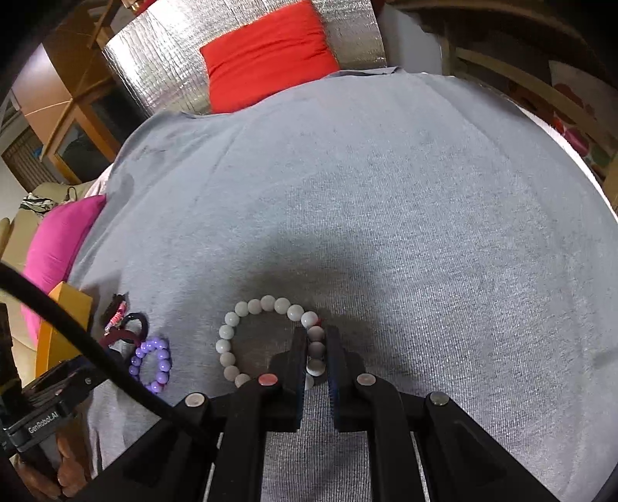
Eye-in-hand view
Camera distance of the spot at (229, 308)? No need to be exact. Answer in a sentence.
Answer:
The distance from the camera to the spot at (229, 308) is 15 centimeters.
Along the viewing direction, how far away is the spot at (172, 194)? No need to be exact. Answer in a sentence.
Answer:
From the look of it, the spot at (172, 194) is 29 centimeters from the camera.
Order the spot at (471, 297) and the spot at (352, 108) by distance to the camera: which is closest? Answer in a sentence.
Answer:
Between the spot at (471, 297) and the spot at (352, 108), the one closer to the camera is the spot at (471, 297).
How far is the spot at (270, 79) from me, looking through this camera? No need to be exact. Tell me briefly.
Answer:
The spot at (270, 79) is at a depth of 48 centimeters.
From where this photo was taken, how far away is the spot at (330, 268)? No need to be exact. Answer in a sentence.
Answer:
Measured from the camera, the spot at (330, 268) is 15 centimeters away.
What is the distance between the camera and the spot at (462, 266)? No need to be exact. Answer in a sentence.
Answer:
The camera sees the spot at (462, 266) at a depth of 12 centimeters.
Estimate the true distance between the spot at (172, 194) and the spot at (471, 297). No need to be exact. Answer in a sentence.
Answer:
Between the spot at (172, 194) and the spot at (471, 297), the distance is 37 centimeters.
